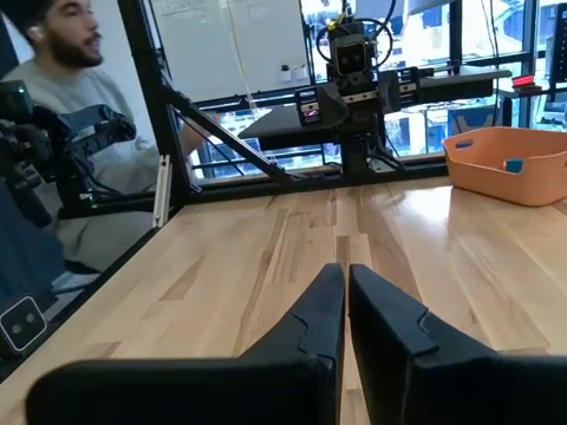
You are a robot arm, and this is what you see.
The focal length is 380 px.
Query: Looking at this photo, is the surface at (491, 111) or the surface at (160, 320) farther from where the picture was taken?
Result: surface at (491, 111)
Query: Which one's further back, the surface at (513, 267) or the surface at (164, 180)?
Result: surface at (164, 180)
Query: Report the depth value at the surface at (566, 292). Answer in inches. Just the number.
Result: 13.7
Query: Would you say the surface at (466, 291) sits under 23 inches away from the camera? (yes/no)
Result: Yes
